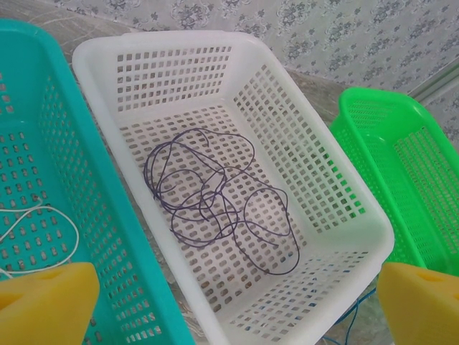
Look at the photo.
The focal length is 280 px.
Moving the teal basket at x=54, y=159 which way, right or left, would make it less off-centre in the picture?
Answer:
right
For the part of the teal basket at x=54, y=159 to be deleted by the crop, which half of the frame should be trimmed off, right or left?
Answer:
left
